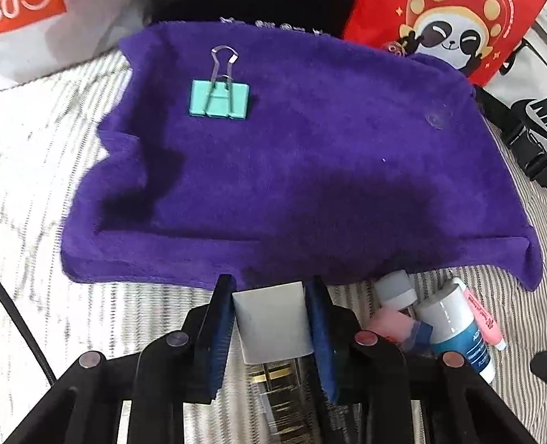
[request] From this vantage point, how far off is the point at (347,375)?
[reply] 0.066 meters.
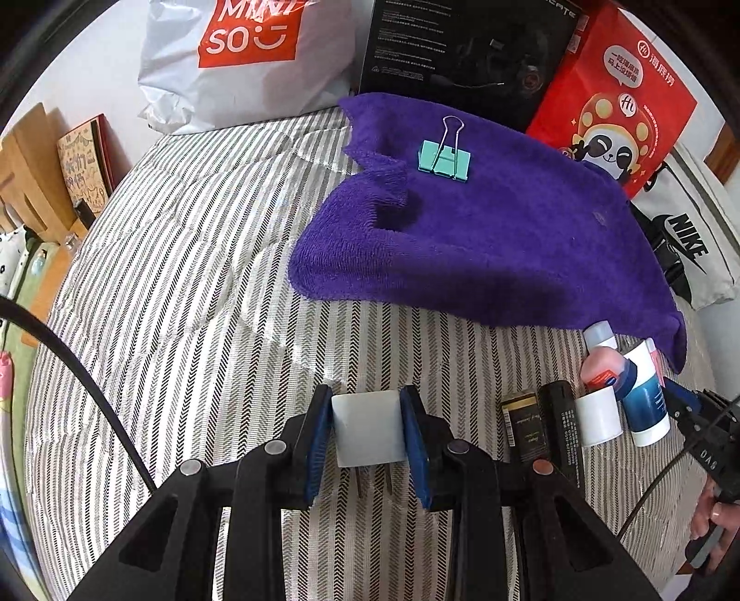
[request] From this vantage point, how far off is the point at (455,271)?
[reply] 0.129 meters.
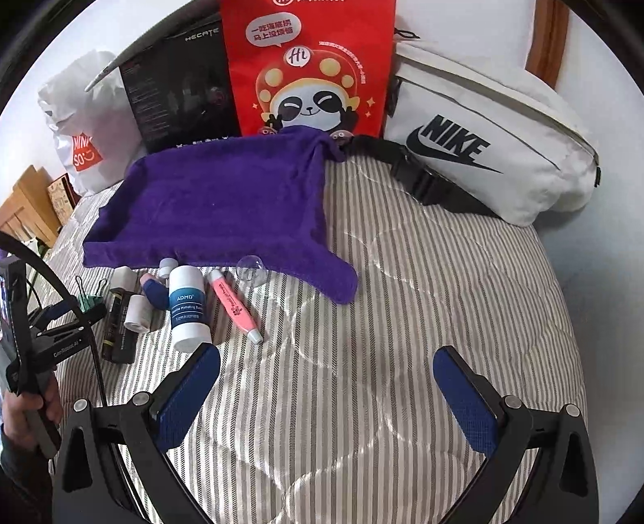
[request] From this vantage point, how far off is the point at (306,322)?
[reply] 0.213 meters.
